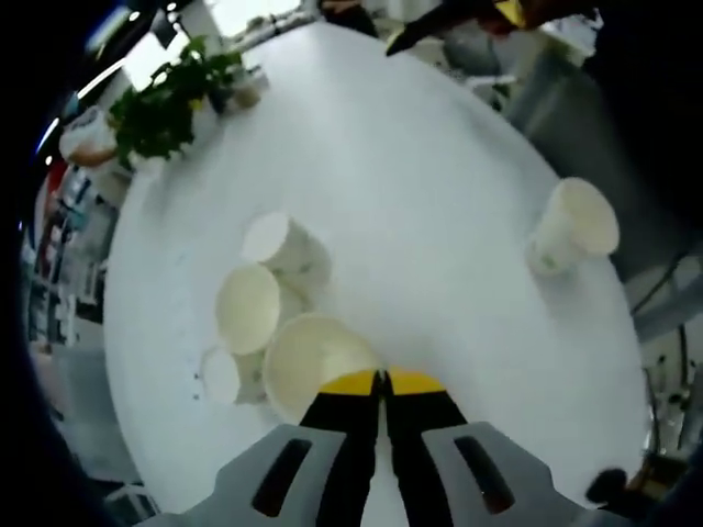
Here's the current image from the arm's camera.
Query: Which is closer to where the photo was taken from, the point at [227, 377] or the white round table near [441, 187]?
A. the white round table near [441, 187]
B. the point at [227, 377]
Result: B
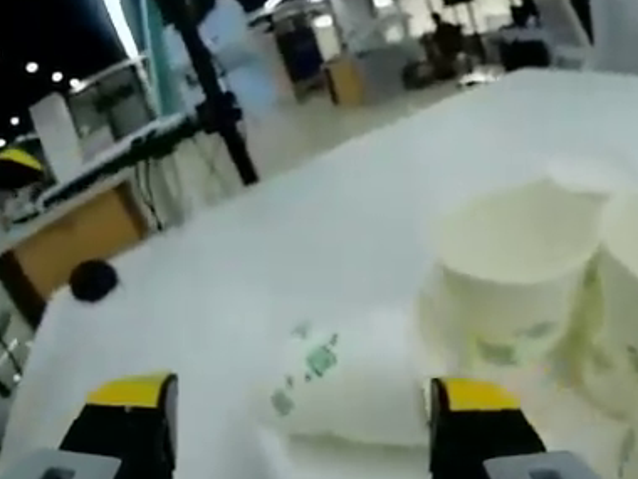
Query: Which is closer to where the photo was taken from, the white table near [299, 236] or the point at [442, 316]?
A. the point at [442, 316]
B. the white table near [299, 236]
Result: A
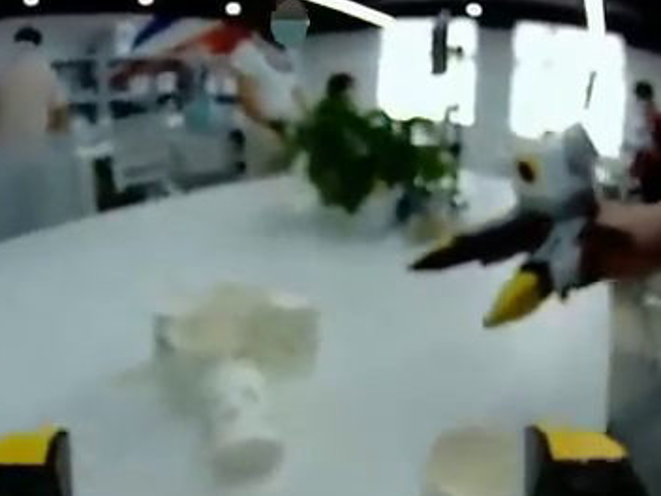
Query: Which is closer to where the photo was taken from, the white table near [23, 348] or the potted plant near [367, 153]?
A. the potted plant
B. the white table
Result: B
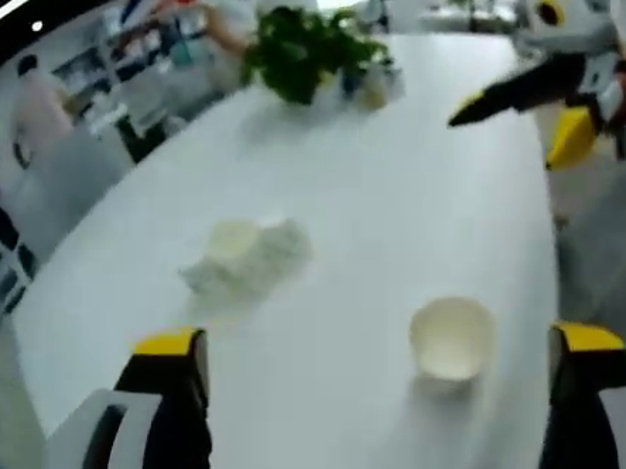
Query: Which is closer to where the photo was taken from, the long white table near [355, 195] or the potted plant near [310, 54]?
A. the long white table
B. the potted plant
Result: A
